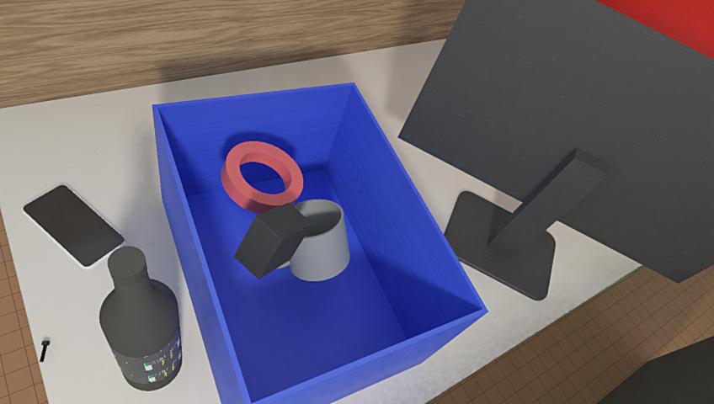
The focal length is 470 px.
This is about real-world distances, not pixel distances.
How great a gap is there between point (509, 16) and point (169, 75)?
2.137 feet

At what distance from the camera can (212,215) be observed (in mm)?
792

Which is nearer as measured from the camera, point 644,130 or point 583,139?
point 644,130

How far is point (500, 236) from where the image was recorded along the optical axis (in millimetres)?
868

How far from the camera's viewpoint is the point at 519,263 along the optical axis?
2.954ft

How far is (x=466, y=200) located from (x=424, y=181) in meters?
0.093

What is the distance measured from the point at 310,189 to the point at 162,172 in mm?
274

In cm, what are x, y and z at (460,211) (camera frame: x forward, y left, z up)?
(93.5, -20.4, -1.9)

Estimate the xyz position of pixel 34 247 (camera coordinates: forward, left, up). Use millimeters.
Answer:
(688, 470, -66)

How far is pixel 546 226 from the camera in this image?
806mm

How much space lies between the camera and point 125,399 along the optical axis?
0.611 meters

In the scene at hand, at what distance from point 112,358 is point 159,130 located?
31.2 centimetres

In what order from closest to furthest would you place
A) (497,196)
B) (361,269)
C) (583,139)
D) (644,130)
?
(644,130)
(583,139)
(361,269)
(497,196)

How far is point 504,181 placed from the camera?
2.646 ft

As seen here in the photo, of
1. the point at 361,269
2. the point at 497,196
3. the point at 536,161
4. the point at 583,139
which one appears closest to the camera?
the point at 583,139

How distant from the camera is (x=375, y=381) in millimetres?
683

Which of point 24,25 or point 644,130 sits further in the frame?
point 24,25

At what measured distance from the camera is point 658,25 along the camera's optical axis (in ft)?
3.963

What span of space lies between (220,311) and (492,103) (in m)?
0.487

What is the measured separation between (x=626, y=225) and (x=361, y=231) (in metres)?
0.435

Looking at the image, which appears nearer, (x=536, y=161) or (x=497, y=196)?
(x=536, y=161)

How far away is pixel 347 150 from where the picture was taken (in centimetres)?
80.4

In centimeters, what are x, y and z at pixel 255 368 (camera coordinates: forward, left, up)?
(67.3, 14.4, -23.7)
